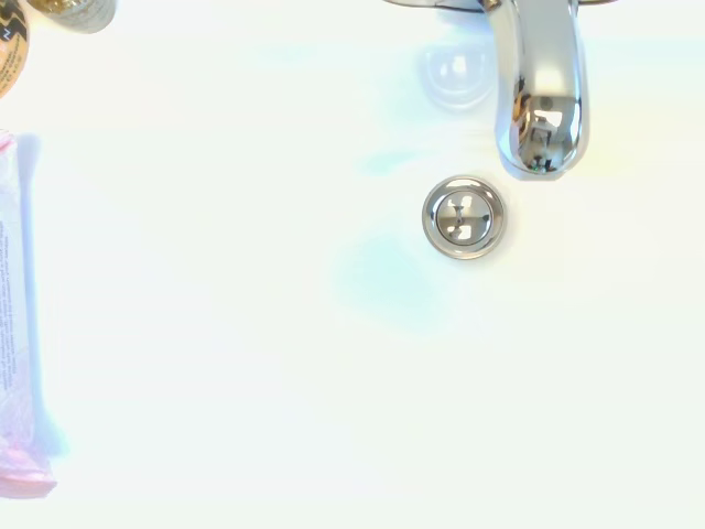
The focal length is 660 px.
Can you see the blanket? no
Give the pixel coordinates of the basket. no basket in view
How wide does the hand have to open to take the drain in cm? 5.7
